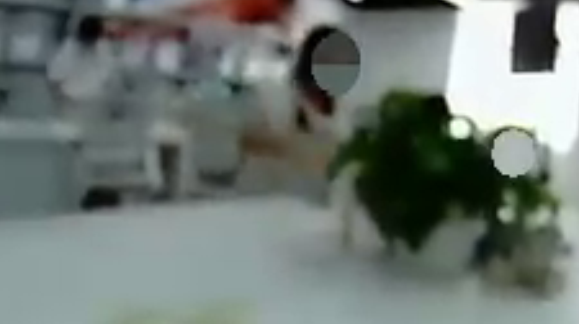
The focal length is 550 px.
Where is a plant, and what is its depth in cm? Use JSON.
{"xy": [420, 163], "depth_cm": 81.6}
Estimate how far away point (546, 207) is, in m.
0.901
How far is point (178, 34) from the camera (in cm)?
531.5
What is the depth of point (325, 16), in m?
6.319
